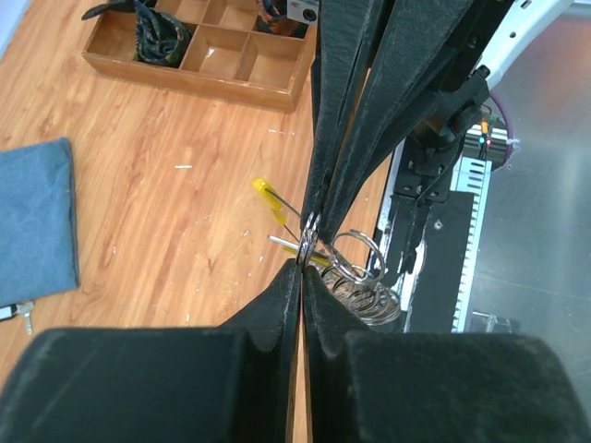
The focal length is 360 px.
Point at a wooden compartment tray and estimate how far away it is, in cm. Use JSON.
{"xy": [233, 62], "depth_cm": 57.4}
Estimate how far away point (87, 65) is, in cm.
61.2
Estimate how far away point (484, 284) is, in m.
0.450
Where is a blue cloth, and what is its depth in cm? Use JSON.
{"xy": [38, 196], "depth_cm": 53.5}
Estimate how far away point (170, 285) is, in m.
0.498
